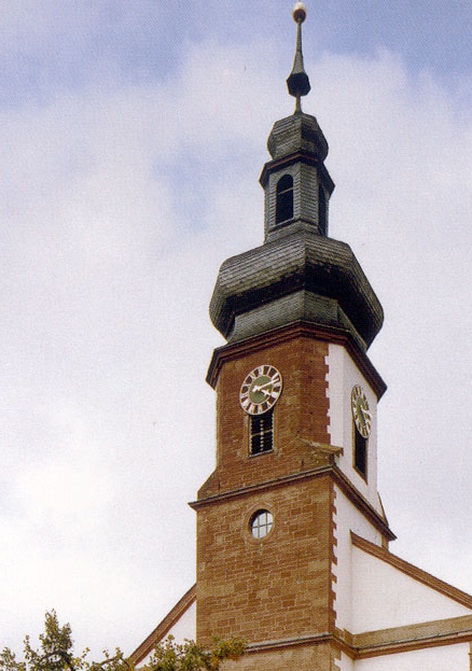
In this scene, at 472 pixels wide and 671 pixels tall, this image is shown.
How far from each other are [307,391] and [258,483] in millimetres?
3135

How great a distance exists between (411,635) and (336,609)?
220 cm

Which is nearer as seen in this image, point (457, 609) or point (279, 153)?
point (457, 609)

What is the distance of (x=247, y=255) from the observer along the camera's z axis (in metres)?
36.2

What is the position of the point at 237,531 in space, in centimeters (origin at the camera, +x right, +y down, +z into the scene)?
(4, 587, 3280)

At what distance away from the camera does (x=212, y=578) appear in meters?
32.8

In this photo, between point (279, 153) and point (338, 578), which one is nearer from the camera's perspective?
point (338, 578)

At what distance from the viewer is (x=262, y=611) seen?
31123 millimetres

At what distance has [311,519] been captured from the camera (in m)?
31.2

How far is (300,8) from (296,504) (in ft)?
69.5

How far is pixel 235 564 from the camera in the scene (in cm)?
3236

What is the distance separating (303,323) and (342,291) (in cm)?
219

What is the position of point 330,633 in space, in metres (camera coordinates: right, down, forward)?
(2.56, 8.13, 29.49)

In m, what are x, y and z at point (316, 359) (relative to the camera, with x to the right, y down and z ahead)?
(2.45, 0.72, 33.68)

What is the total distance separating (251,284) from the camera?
116 feet

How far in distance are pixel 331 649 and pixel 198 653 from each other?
8.43 m

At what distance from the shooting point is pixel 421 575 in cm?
3038

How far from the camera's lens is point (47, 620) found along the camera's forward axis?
21774mm

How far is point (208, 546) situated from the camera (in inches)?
1313

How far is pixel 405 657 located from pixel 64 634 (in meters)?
11.7

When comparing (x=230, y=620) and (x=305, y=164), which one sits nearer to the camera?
(x=230, y=620)
